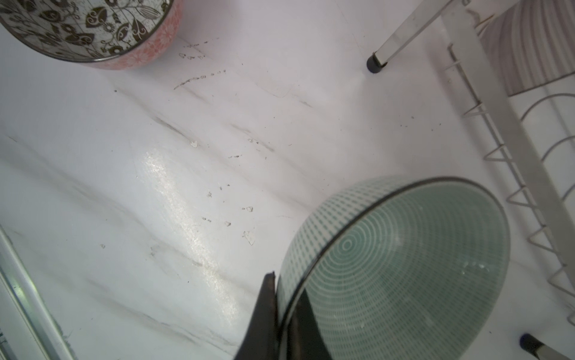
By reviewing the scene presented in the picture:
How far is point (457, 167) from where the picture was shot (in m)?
0.202

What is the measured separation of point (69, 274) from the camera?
175mm

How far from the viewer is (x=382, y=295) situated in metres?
0.124

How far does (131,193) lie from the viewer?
0.179 metres

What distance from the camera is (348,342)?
115mm

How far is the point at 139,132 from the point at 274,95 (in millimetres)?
126

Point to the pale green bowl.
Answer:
(404,265)

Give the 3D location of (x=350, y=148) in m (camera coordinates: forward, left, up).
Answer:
(0.194, -0.068, 0.020)

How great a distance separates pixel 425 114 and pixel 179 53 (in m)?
0.242

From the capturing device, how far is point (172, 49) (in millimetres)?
182

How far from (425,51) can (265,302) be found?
0.251 meters

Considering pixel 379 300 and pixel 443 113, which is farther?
pixel 443 113

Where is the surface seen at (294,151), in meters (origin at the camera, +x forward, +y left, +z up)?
(0.190, -0.013, 0.017)

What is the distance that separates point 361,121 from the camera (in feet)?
0.640

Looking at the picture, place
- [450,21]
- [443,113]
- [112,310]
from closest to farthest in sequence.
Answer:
1. [450,21]
2. [112,310]
3. [443,113]

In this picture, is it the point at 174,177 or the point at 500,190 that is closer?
the point at 174,177

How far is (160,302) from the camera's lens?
181mm

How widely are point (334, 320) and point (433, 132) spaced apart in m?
0.188
